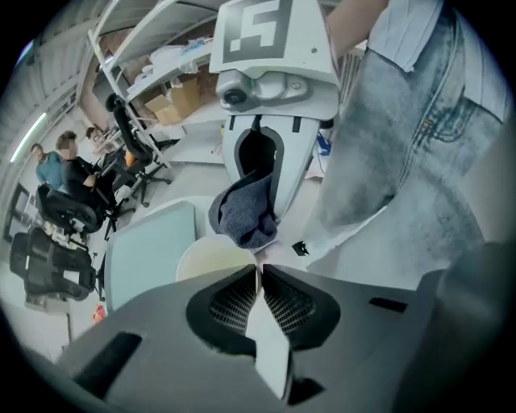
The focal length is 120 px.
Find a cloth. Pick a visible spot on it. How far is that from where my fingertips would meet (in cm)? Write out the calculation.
Where the fingertips would meet: at (266, 261), depth ≈ 11.0 cm
Cloth: at (240, 214), depth ≈ 10.2 cm
Ahead = object depth − fingertip depth = 10.2 − 11.0 = -0.8 cm
Right of the fingertips ≈ -2.2 cm
Down from the fingertips ≈ -4.6 cm
Total distance = √(ahead² + right² + down²) = √((-0.8)² + (-2.2)² + (-4.6)²) = 5.2 cm
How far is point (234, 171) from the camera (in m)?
0.126
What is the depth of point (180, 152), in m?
1.342
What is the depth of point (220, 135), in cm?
135.8
